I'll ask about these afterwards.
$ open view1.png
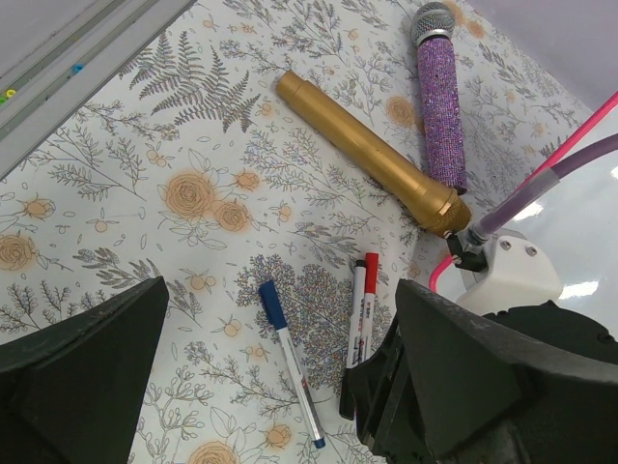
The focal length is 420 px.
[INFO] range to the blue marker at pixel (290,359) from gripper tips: 21 centimetres
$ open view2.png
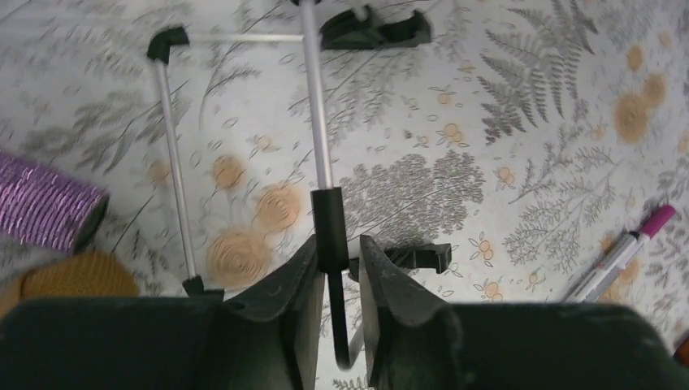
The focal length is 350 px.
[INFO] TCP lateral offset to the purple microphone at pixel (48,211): left: 14 centimetres
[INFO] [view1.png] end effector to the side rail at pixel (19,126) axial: 21 centimetres
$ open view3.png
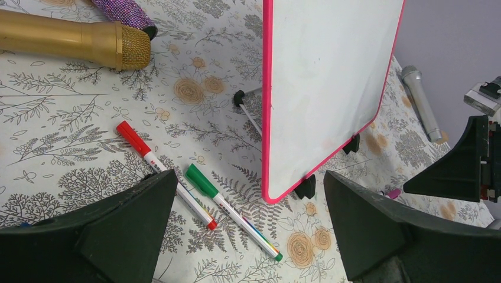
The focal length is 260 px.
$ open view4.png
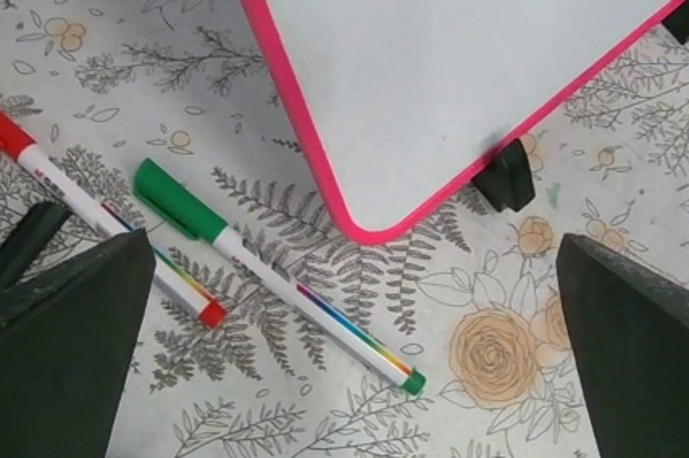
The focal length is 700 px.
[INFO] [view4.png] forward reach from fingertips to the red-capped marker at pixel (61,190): 8 centimetres
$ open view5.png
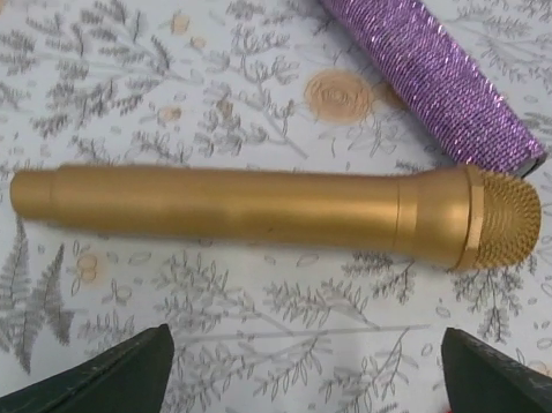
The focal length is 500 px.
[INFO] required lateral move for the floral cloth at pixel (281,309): left
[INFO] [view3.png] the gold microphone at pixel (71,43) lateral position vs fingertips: left: 17 centimetres
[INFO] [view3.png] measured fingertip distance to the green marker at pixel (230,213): 13 centimetres
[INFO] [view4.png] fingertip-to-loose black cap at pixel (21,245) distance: 16 centimetres
